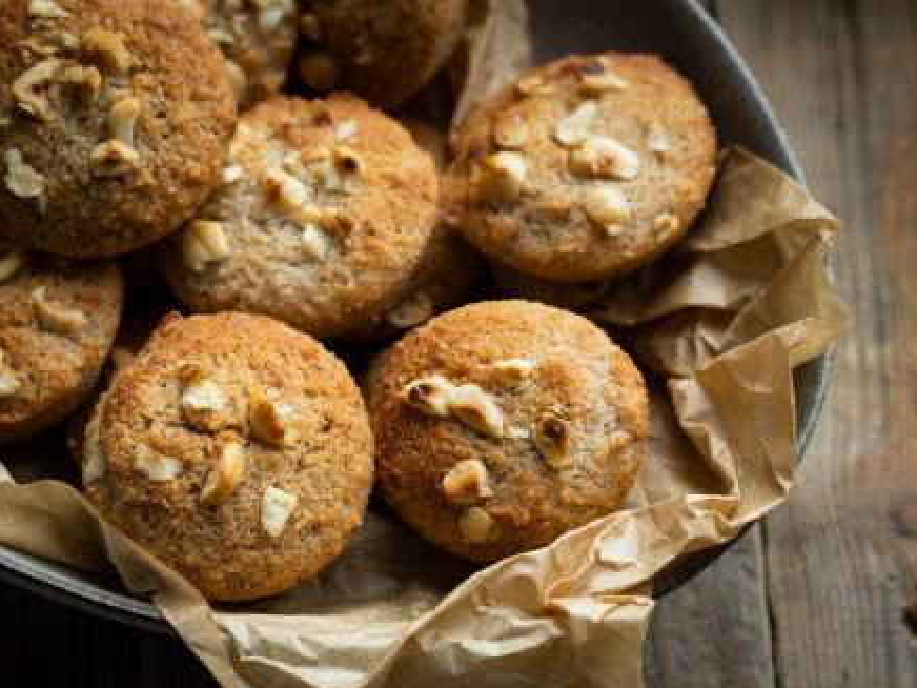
In camera coordinates, the muffin at (232, 453) has a depth of 0.484 m.
Edge to edge, the muffin at (232, 453) spans 0.062 m.
